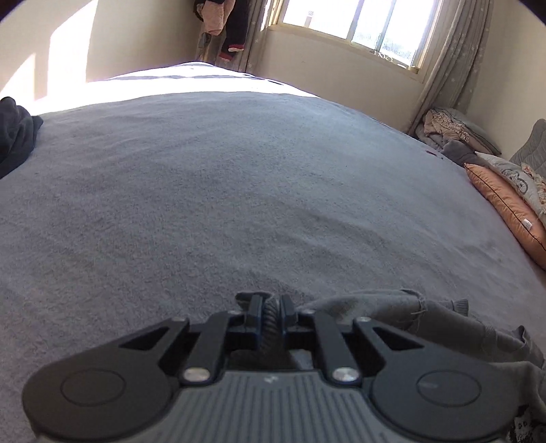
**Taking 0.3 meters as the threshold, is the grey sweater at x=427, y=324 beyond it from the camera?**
No

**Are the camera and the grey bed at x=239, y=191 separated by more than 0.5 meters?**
No

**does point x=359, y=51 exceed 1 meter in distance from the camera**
Yes

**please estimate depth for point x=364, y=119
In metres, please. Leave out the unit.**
1.069

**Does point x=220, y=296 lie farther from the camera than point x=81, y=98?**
No

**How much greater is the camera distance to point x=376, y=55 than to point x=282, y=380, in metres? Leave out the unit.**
1.640

